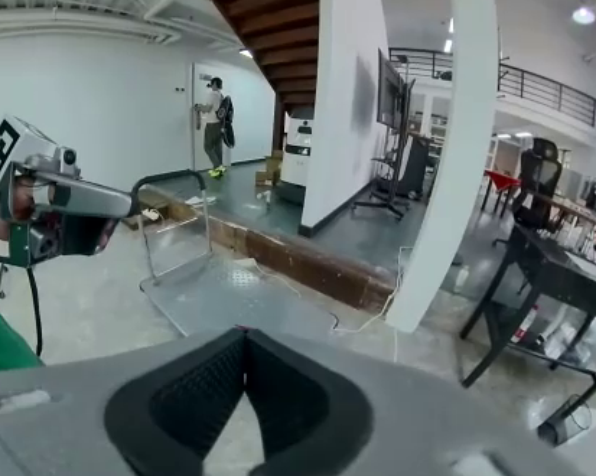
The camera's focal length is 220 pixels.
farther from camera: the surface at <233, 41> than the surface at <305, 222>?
yes
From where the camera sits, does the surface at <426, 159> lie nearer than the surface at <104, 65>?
no
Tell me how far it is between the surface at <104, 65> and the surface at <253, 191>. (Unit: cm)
270 cm
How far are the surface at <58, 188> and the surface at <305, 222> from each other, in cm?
171 cm
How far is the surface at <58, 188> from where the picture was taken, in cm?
12 cm
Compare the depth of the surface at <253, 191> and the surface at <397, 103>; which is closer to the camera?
the surface at <397, 103>
